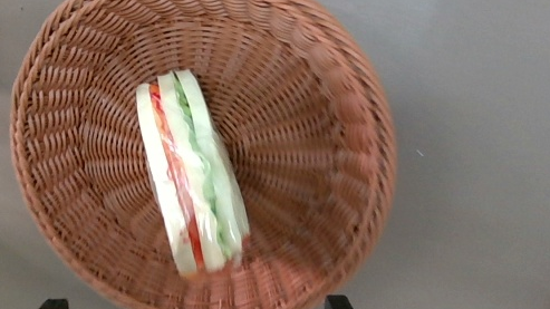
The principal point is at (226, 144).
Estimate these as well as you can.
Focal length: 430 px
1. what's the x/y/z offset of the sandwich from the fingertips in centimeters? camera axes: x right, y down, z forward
(-1.2, -3.0, 12.5)
